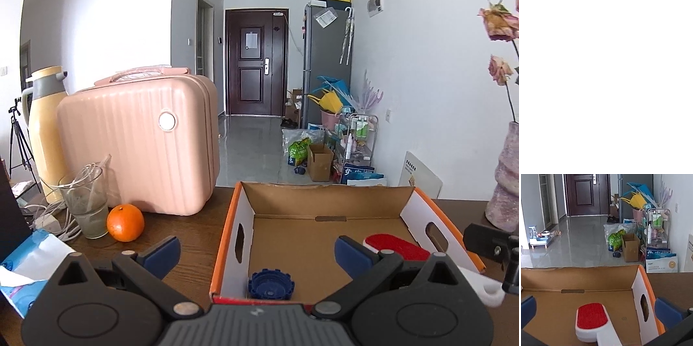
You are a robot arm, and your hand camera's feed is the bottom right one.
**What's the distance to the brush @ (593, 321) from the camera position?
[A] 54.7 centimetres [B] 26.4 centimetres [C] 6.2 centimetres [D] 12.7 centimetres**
[B]

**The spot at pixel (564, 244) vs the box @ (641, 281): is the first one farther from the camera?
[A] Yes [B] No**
[A]

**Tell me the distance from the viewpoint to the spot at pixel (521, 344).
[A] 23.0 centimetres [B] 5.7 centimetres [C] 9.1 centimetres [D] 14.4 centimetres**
[B]

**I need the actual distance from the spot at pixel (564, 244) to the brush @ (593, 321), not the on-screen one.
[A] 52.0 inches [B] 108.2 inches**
[B]

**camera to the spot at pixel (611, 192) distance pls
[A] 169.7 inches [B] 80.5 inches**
[A]

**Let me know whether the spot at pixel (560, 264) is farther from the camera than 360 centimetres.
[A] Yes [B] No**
[B]

